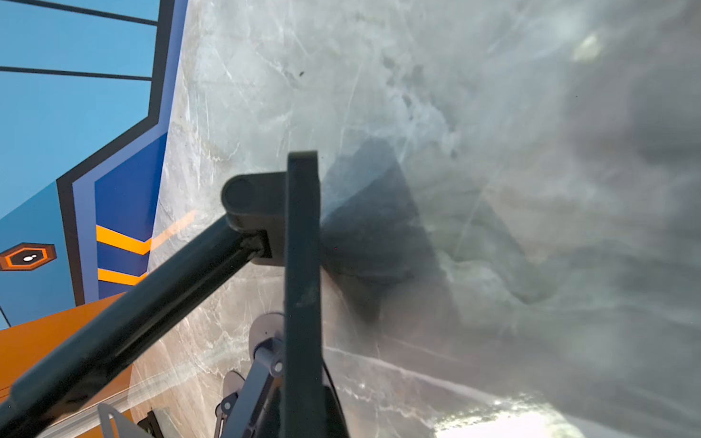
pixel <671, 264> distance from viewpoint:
73 millimetres
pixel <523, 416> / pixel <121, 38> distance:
263 millimetres
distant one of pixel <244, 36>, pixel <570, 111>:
pixel <244, 36>
